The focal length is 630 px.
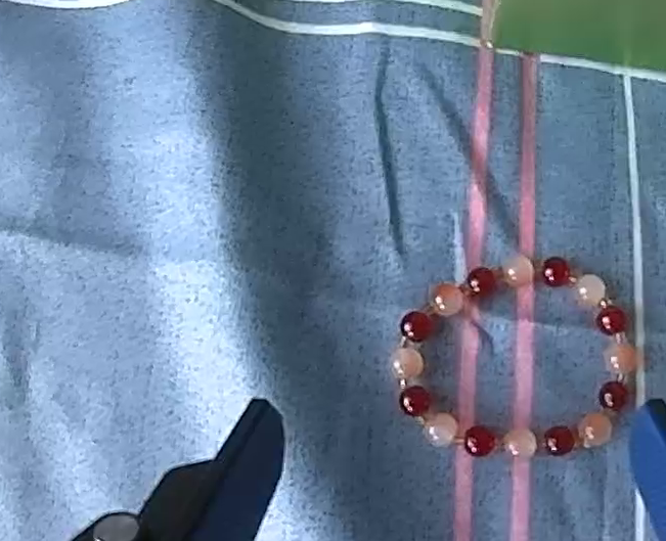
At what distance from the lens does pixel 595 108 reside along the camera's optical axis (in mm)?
173

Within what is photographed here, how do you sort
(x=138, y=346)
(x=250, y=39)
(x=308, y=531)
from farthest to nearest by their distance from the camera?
(x=250, y=39) > (x=138, y=346) > (x=308, y=531)

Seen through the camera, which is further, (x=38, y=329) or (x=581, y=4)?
(x=38, y=329)

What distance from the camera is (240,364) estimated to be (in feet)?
0.532

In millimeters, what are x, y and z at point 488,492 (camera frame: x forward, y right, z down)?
(146, 37, 56)

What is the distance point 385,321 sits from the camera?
163mm

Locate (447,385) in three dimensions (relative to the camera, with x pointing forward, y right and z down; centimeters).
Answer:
(15.6, 2.9, 2.9)

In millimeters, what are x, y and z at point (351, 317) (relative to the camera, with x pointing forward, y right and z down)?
(164, 5, 12)

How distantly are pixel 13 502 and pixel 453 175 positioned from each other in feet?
0.532

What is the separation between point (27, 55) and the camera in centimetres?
21.1

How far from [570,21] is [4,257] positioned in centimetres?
18.9

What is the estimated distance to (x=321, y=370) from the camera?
0.526 ft

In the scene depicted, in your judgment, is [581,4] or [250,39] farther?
[250,39]

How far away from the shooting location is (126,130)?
191mm

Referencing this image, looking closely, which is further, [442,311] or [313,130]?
[313,130]

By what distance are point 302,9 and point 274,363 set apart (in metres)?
0.115

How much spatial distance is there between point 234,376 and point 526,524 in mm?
83

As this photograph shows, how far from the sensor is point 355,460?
0.501ft

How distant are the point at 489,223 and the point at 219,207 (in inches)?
2.96

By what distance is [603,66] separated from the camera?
17.7cm

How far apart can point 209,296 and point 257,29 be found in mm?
89

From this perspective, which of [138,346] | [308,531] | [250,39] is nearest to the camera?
[308,531]

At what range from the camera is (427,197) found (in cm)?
17.1
